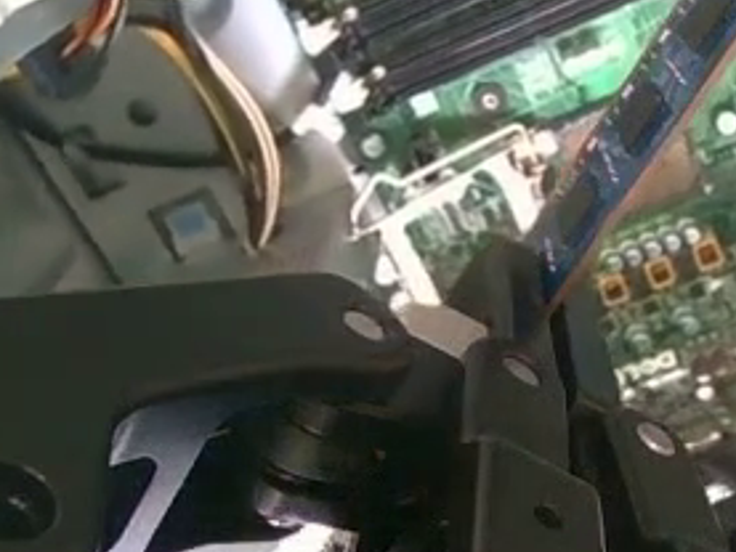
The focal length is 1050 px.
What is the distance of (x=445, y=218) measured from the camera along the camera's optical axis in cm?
38.1

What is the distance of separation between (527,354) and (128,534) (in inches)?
2.04

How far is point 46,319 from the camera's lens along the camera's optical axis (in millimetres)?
90

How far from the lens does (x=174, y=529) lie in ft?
0.34

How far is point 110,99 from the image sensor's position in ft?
1.25

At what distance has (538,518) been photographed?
0.09 metres

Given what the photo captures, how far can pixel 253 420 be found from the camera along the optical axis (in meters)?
0.10

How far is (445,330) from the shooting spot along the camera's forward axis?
0.13m

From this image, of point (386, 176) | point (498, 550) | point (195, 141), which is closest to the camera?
point (498, 550)

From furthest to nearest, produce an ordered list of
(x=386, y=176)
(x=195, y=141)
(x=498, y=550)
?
(x=195, y=141), (x=386, y=176), (x=498, y=550)

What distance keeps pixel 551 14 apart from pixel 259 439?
264 mm

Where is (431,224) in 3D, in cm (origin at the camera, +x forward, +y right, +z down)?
(38.2, 2.4, -1.8)

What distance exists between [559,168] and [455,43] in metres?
0.06

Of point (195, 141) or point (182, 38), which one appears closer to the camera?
point (182, 38)

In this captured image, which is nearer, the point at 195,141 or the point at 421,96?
the point at 421,96

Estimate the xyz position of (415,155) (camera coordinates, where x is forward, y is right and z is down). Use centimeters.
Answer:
(36.5, 1.7, -4.1)

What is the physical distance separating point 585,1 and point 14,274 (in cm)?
20.2

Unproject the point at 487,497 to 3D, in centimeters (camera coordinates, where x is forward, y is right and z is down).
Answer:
(8.8, 1.0, 1.9)

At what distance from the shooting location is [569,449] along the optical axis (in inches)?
4.59

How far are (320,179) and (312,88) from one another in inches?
1.35

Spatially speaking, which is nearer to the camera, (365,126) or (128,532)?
(128,532)

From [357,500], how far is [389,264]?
25.2 cm

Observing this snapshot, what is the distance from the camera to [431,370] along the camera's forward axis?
11.8cm
